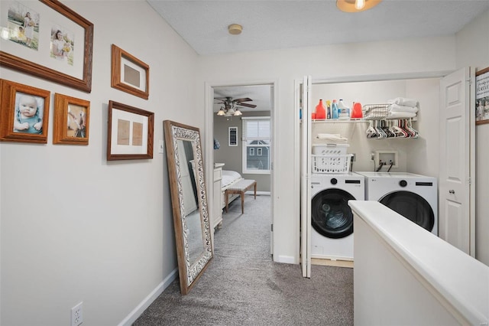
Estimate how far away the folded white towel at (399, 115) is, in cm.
272.1
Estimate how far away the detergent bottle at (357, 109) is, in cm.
290.8
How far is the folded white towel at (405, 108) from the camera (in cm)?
270.5
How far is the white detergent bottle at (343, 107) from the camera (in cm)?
285.9
